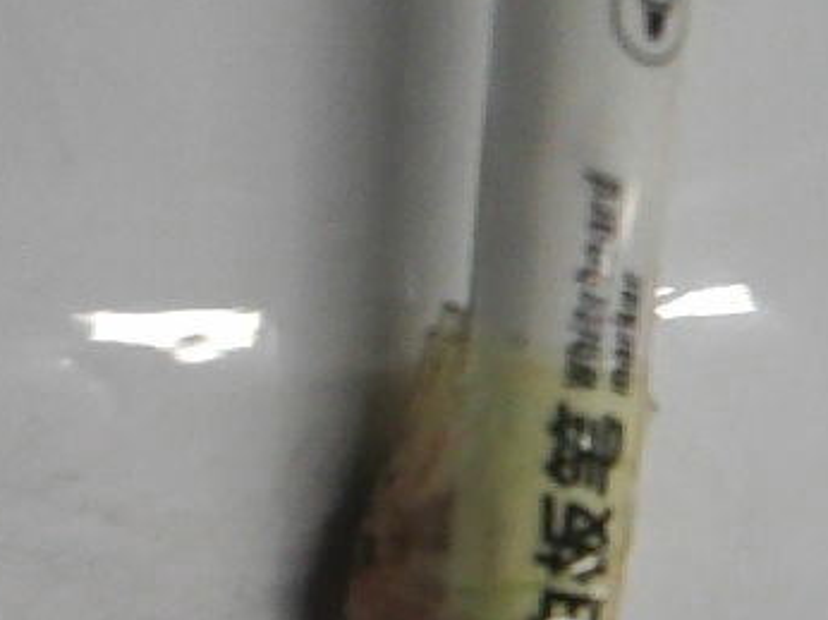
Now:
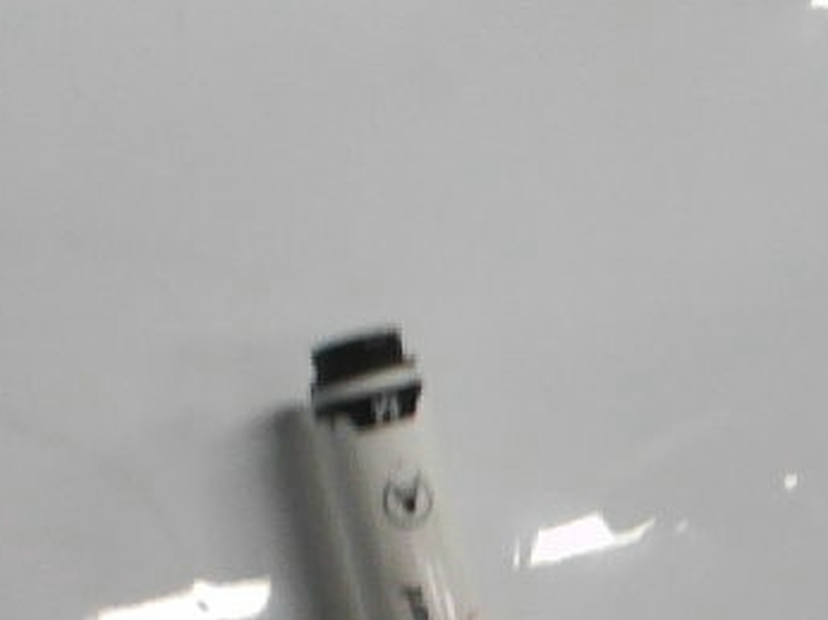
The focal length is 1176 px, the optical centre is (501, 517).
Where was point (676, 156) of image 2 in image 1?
out of view
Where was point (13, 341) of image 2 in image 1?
out of view
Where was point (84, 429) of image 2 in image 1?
out of view
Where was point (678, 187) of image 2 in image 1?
out of view
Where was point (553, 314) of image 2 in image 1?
out of view
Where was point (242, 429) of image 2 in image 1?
out of view
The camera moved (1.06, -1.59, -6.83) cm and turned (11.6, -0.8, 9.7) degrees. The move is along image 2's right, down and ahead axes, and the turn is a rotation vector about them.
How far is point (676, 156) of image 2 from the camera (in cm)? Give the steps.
Same point in image 1: out of view, so can't triangulate
Estimated depth ≈ 21.2 cm
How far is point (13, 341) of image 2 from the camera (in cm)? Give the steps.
Same point in image 1: out of view, so can't triangulate
Estimated depth ≈ 16.1 cm
